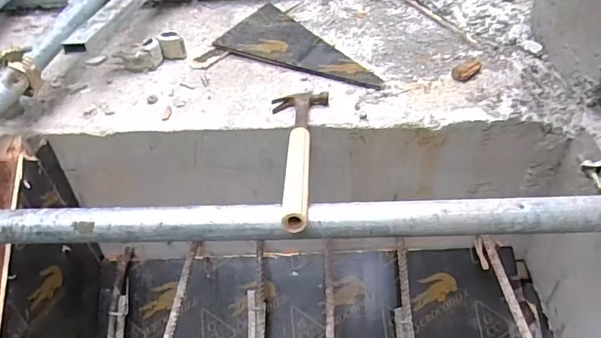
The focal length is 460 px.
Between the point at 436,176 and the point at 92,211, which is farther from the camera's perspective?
the point at 436,176

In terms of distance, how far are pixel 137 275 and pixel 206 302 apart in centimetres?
16.9

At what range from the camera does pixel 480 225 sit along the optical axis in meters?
0.589

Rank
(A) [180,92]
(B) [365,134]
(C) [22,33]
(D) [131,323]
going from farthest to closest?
1. (C) [22,33]
2. (D) [131,323]
3. (A) [180,92]
4. (B) [365,134]

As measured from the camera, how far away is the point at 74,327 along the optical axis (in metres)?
0.913

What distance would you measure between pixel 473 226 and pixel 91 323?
816 millimetres

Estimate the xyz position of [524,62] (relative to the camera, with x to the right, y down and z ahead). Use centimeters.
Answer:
(43.9, -20.9, 90.0)

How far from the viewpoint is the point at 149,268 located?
1042 mm

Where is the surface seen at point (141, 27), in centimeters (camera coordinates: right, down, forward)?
(-38.3, -34.3, 110.2)

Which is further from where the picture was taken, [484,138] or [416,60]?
[416,60]

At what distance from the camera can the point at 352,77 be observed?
0.891 metres

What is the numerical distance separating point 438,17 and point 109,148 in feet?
2.480

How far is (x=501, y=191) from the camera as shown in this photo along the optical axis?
879 millimetres

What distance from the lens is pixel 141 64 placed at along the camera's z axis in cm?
96.0

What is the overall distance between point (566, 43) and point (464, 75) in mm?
185

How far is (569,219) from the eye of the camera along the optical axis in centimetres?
58.0

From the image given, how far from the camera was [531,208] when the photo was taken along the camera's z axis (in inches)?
22.93

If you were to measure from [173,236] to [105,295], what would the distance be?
538 mm

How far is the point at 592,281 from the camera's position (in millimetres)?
755

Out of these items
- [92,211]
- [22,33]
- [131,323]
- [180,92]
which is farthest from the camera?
[22,33]

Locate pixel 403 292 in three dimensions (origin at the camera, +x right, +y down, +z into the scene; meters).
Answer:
(0.208, 0.250, 0.935)

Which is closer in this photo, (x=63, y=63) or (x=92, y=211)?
(x=92, y=211)

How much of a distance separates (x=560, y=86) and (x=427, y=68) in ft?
0.793
